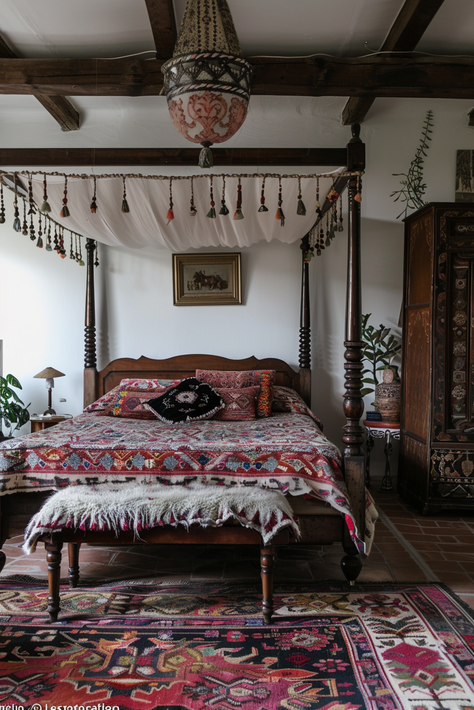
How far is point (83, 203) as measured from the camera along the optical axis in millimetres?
3697

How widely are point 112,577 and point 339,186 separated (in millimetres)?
2805

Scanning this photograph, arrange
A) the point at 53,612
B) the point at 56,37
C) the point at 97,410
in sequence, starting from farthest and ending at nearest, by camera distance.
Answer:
the point at 97,410 > the point at 56,37 > the point at 53,612

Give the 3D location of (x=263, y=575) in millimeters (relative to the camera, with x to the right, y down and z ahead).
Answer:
(118, 991, 2357)

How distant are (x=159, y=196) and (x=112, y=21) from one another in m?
1.18

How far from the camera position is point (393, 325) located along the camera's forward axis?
502 centimetres

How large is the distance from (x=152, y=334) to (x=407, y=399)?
2.45 meters

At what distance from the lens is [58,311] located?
202 inches

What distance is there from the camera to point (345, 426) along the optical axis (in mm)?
3027

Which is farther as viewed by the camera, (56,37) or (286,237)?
(286,237)

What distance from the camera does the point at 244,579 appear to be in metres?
2.89

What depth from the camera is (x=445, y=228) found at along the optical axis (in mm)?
4043

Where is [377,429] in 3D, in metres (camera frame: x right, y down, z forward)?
(1.25, 0.66, 4.63)

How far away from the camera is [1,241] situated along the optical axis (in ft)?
16.9

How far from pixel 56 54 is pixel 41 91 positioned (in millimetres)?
936

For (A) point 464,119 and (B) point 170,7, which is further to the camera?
(A) point 464,119

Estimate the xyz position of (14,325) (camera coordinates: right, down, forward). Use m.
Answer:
(-2.18, -0.29, 5.13)

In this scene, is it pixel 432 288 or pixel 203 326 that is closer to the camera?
pixel 432 288

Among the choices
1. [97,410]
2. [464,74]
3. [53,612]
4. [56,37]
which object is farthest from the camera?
[97,410]

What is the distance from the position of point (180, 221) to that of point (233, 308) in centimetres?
128

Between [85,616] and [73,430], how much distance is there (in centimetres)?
131

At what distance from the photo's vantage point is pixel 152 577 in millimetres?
2934

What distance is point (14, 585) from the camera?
110 inches
